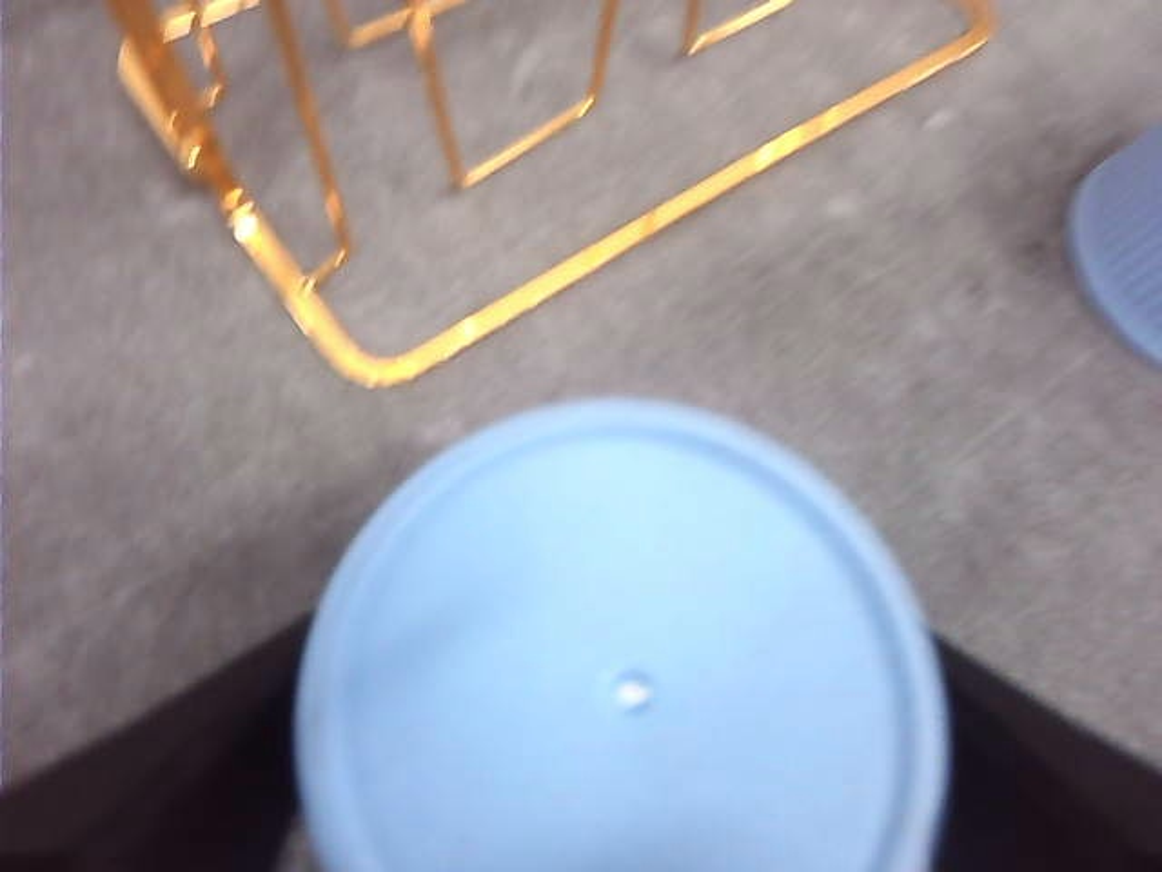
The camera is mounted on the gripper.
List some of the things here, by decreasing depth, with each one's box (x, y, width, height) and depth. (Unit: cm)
- blue ribbed round object: [1069, 125, 93, 240]; 22.1 cm
- gold wire rack: [107, 0, 888, 387]; 17.4 cm
- blue ribbed round object: [296, 401, 650, 471]; 8.8 cm

